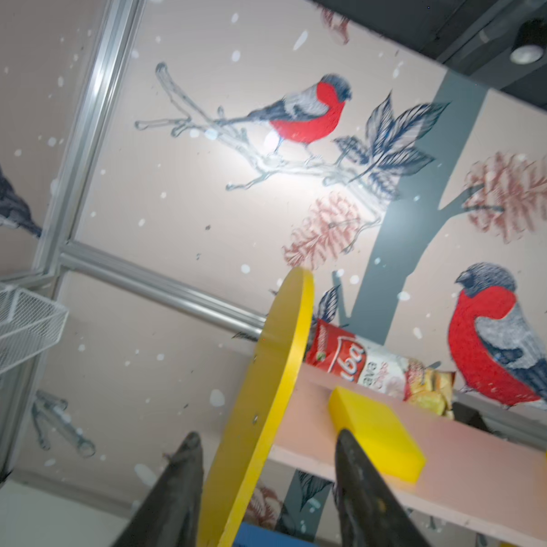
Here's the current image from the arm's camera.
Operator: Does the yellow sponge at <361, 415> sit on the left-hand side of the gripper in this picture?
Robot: Nope.
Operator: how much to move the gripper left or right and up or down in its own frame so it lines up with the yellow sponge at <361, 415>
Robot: Right by 9.8 centimeters / down by 17.7 centimeters.
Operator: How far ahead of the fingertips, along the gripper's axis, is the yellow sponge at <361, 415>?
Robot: Approx. 15.3 centimeters.
